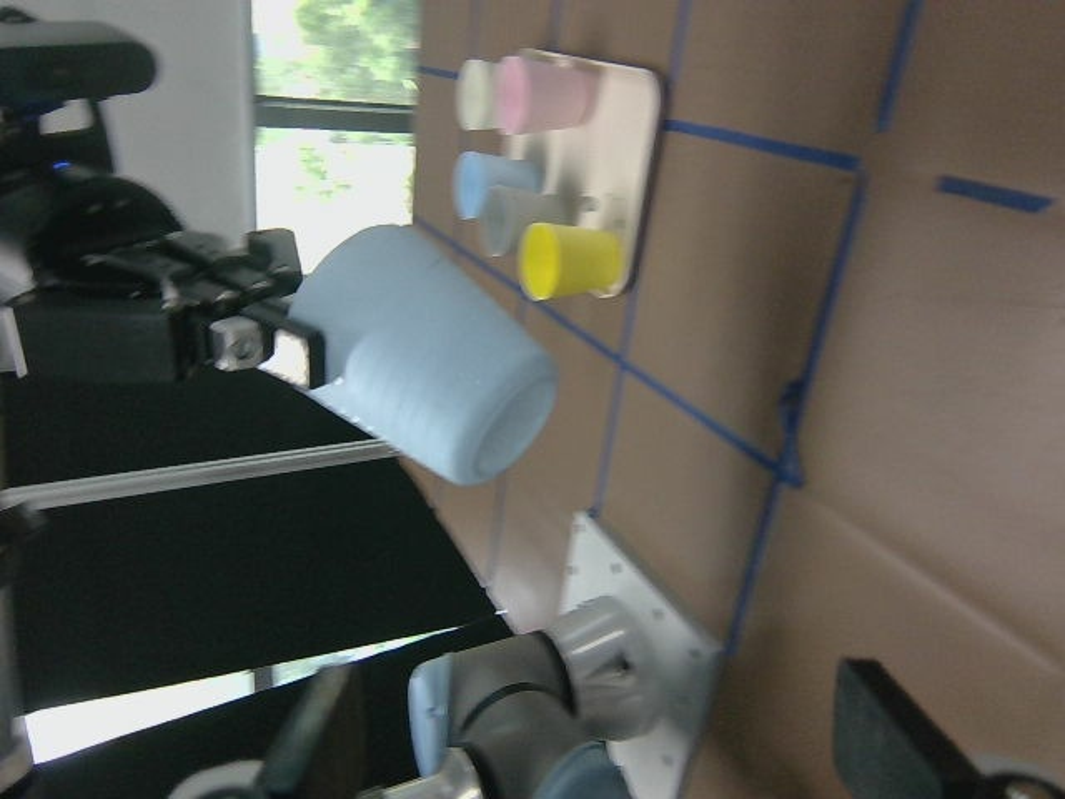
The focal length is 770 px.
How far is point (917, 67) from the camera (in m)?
0.477
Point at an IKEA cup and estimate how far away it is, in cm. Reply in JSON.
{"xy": [511, 208], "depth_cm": 82.7}
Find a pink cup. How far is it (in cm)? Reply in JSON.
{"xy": [541, 95], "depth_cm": 77.0}
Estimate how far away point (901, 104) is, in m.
0.490
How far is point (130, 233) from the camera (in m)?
0.317
